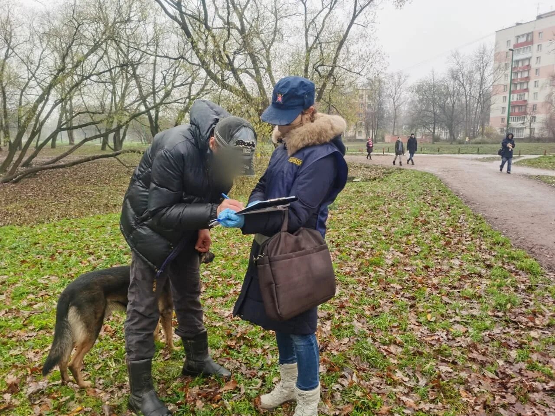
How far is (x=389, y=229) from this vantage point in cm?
881

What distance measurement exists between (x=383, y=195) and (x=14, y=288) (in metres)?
10.7

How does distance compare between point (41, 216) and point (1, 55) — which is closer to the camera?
point (41, 216)

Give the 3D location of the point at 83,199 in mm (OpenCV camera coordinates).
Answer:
(-7899, -344, 16000)

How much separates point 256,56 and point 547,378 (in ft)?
50.0

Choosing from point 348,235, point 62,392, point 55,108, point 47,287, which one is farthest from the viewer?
point 55,108

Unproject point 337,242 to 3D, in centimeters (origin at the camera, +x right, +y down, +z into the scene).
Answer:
(121, 70, 791)

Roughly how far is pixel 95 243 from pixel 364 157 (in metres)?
26.1

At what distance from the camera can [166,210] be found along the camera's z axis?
262 cm

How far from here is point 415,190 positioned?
1380 centimetres

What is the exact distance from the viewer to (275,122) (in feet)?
8.19

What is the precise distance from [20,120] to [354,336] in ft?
73.4

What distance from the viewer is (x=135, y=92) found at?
28219 millimetres

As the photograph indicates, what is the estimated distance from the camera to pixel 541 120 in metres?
54.9

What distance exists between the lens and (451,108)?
63.2 meters

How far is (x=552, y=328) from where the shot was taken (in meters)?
4.40

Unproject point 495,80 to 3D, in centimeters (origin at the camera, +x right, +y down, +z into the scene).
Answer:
(3463, -2030, 6247)

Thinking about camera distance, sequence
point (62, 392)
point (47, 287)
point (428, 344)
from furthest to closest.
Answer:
point (47, 287) > point (428, 344) > point (62, 392)

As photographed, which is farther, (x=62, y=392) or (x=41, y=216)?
(x=41, y=216)

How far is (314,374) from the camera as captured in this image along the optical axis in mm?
2719

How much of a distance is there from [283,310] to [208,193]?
107cm

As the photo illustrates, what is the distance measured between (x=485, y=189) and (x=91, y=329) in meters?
13.6

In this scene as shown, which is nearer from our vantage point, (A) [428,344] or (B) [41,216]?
(A) [428,344]
